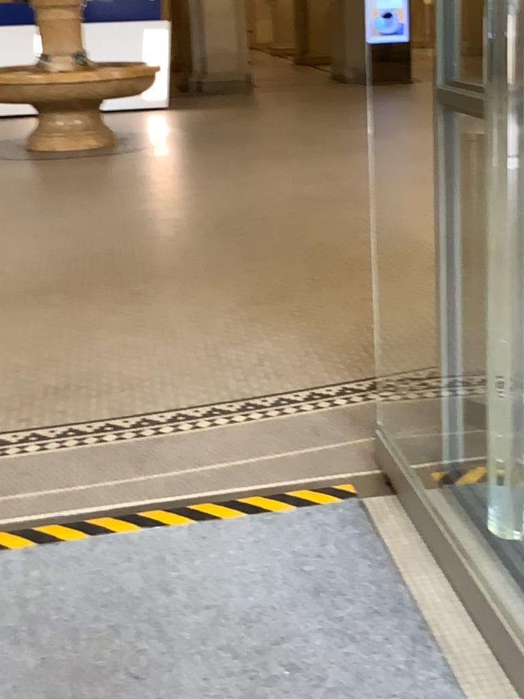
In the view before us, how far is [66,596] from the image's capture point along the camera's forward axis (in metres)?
2.72

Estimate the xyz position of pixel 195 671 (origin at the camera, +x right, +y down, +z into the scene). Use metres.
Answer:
(-0.14, 0.69, 2.39)

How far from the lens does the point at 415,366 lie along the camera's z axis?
403 centimetres

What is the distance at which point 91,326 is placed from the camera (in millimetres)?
4791

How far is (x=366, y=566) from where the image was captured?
2741mm

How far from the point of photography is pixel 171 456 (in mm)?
3477

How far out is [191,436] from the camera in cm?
362

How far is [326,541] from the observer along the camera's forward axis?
2.88 m

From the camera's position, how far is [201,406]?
385 cm

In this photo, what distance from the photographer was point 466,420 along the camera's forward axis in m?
3.44
